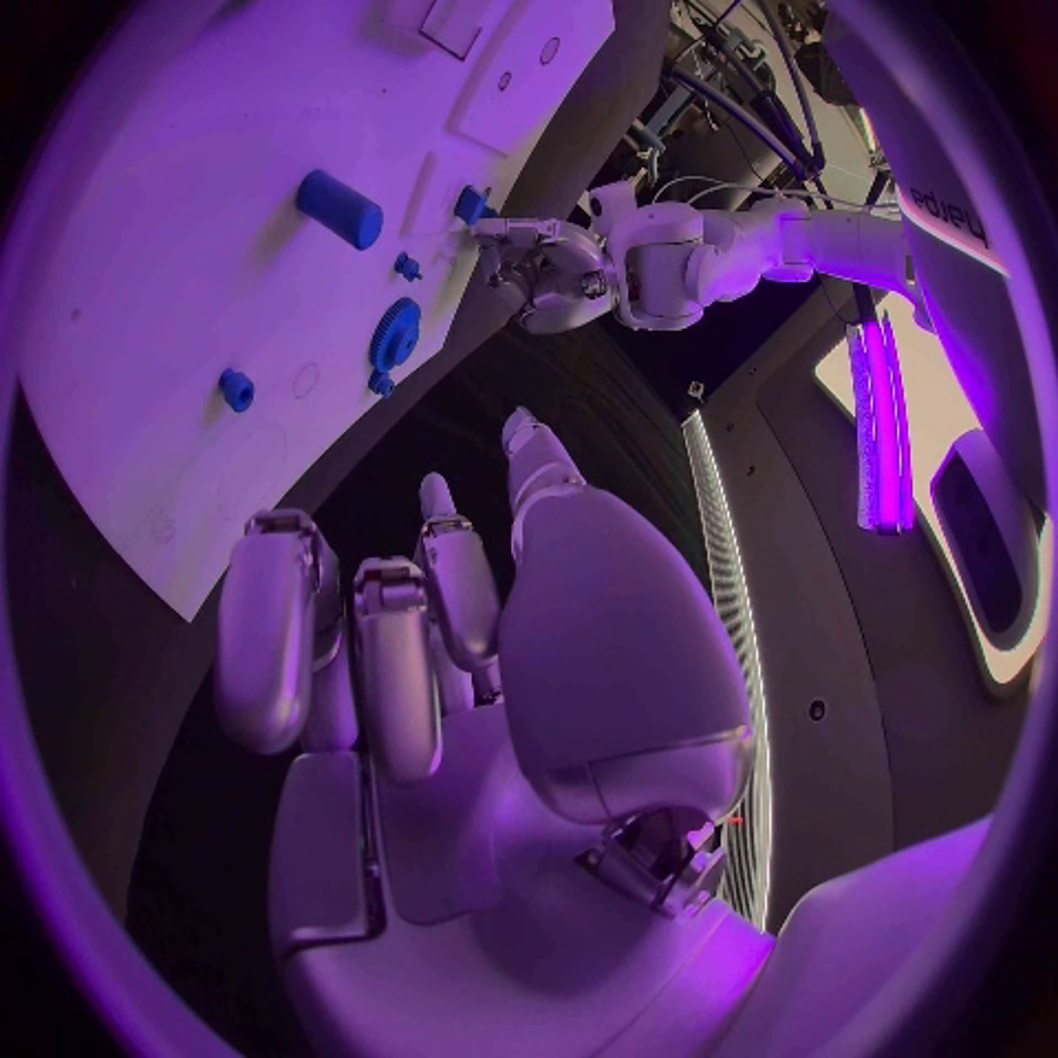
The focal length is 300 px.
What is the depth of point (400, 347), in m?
0.230
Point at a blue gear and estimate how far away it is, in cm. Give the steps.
Position in the image: (395, 340)
Endpoints: (370, 387), (413, 300)
Span in the image = √((413 − 370)² + (387 − 300)²) = 97 px
Physical span ≈ 7.7 cm
Distance = focal length × physical span / span in the image = 300 × 7.7 / 97 = 23.8 cm
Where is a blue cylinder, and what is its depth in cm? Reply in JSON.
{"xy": [353, 225], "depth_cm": 7.3}
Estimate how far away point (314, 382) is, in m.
0.170
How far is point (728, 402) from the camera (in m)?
2.294
